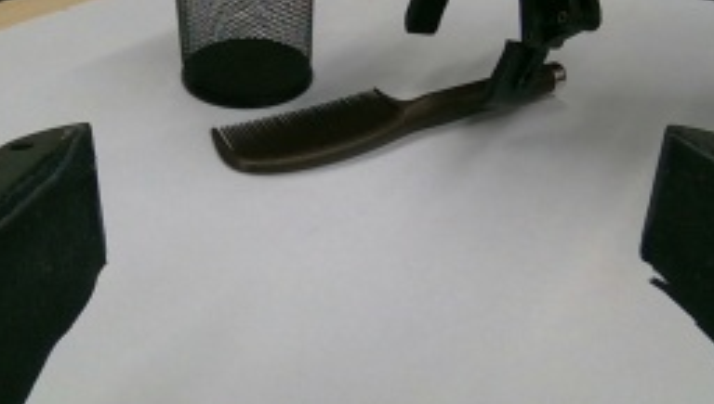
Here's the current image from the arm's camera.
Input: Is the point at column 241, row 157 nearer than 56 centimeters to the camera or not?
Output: yes
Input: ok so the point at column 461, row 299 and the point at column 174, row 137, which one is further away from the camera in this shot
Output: point at column 174, row 137
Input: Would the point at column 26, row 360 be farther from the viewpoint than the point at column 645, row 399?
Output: no
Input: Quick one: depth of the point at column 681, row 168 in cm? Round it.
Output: 9
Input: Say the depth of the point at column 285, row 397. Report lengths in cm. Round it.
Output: 22
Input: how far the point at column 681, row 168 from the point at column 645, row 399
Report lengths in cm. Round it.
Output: 16
